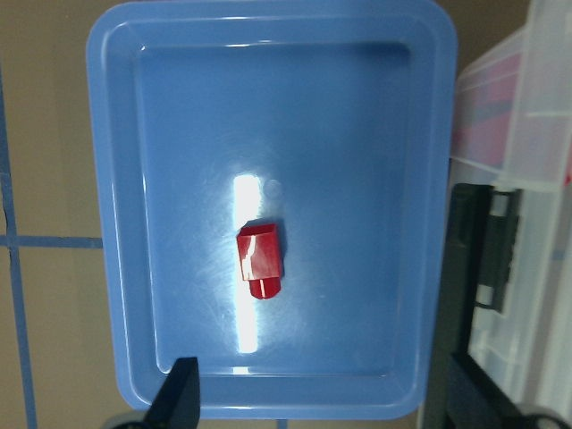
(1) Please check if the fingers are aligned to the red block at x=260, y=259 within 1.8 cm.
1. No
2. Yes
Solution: 1.
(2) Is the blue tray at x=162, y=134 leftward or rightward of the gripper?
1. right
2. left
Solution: 2.
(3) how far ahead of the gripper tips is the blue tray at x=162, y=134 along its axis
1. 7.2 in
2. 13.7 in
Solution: 1.
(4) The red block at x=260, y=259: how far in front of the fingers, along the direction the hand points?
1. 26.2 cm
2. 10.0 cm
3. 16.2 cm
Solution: 3.
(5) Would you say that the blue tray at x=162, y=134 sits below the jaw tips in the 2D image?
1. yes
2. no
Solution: 2.
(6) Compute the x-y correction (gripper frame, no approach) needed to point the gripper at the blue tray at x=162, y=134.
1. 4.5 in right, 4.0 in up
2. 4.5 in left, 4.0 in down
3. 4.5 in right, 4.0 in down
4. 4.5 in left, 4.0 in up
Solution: 4.
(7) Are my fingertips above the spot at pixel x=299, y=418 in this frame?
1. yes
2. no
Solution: 1.
